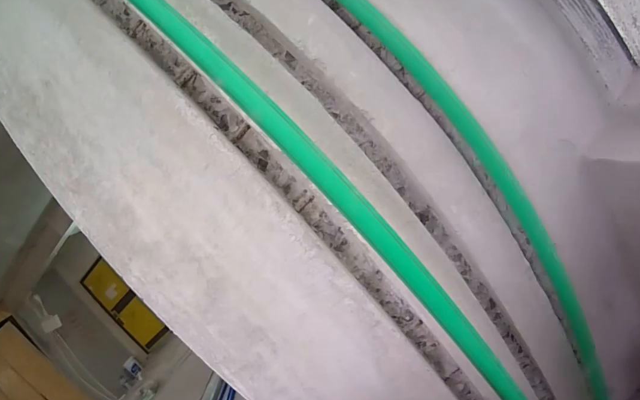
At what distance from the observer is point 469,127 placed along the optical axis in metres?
0.377

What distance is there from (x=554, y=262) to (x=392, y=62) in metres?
0.312

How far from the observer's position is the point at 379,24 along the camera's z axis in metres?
0.373

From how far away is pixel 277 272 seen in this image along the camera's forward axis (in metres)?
0.424

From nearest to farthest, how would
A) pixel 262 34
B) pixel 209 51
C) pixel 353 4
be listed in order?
pixel 209 51, pixel 353 4, pixel 262 34

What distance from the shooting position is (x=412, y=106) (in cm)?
39.8

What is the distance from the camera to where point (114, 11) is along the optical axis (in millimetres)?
404

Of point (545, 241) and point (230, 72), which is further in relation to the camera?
point (545, 241)

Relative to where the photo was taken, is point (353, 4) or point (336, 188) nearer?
point (336, 188)

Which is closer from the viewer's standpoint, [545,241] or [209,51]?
[209,51]

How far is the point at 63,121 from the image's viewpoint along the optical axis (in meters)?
0.392

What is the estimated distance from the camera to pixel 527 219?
1.248 feet

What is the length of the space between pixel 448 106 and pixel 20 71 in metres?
0.570

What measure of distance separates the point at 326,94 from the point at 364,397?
15.53 inches

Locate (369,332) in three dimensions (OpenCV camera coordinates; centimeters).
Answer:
(6.4, 16.2, 43.3)

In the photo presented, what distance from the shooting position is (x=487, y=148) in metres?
0.377

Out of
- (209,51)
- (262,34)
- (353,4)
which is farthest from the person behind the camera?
(262,34)

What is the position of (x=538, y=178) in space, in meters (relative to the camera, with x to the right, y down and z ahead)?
(0.281, -0.036, 0.415)

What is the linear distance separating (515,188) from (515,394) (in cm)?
23.2

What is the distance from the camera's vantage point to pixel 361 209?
31.6cm

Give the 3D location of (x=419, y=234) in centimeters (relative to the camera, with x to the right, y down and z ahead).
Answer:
(11.6, 3.9, 41.9)

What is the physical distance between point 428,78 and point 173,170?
0.306 metres

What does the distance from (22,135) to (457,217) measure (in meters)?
0.592
